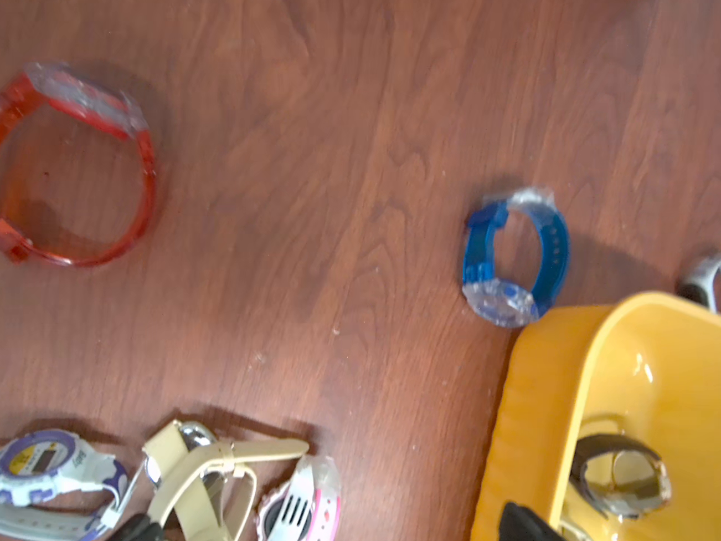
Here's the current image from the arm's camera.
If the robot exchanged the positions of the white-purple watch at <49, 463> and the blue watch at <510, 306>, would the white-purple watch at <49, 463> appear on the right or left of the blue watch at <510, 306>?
right
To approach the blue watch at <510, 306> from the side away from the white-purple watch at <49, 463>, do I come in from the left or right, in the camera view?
right
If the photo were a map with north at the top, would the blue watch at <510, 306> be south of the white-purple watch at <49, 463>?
no
